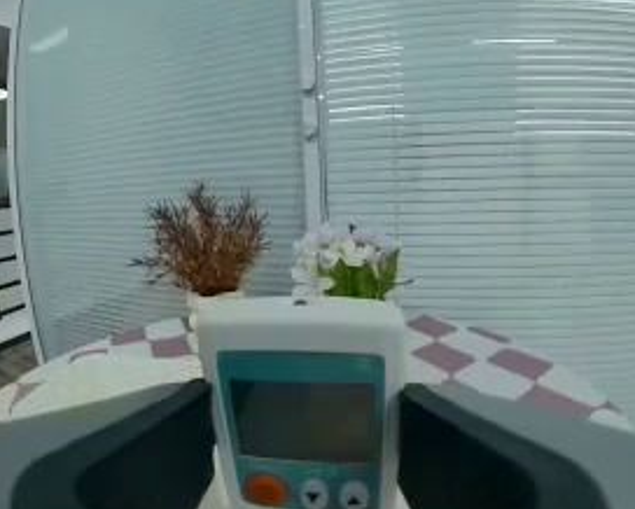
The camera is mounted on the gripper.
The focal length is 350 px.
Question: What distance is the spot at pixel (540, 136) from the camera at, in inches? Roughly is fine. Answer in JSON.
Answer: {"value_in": 23}

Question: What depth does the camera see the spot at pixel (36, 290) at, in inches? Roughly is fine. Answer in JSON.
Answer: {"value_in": 42}

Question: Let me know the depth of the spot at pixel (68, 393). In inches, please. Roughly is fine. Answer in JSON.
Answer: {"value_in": 11}

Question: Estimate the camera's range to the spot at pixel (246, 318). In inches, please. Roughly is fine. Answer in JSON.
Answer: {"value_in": 4}

